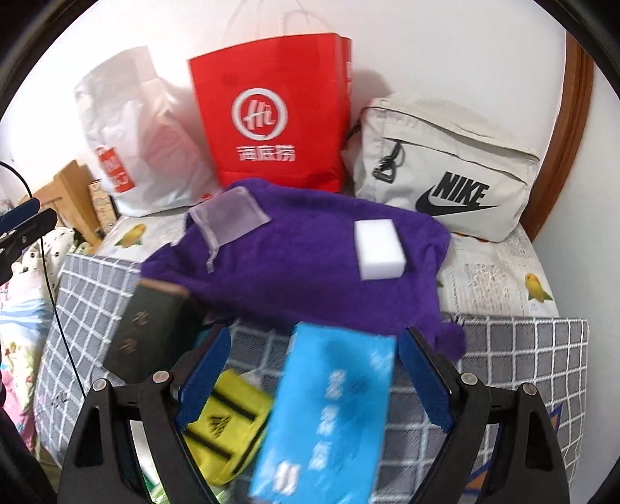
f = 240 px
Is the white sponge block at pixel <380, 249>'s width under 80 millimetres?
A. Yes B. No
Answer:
A. Yes
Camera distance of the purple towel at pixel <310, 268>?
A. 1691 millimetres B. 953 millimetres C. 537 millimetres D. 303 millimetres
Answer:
D. 303 millimetres
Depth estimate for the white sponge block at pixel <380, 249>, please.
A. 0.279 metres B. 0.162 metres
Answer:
A. 0.279 metres
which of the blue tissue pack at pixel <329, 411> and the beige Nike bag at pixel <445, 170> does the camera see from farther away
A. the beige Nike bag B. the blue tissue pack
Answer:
A. the beige Nike bag
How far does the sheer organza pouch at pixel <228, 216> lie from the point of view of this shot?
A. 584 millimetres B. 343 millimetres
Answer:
B. 343 millimetres
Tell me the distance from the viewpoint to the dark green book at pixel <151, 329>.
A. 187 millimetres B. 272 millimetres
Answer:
A. 187 millimetres
